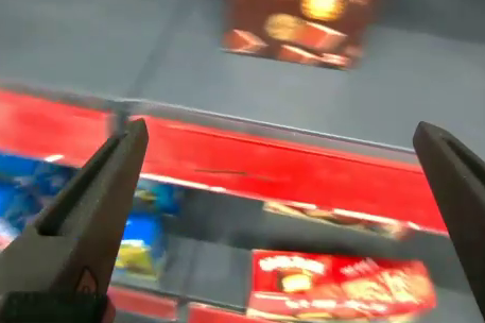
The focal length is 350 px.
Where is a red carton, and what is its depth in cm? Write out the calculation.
Location: (308, 286)
Endpoints: (251, 283), (435, 295)
Size in the image = √((435 − 251)² + (295 − 283)²) = 184 px
Actual size ≈ 23.0 cm
Distance from the camera = focal length × actual size ÷ size in the image = 350 × 23.0 ÷ 184 = 43.8 cm
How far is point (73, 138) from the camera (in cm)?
22.0
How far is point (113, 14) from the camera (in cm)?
26.4
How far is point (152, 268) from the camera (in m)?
0.464
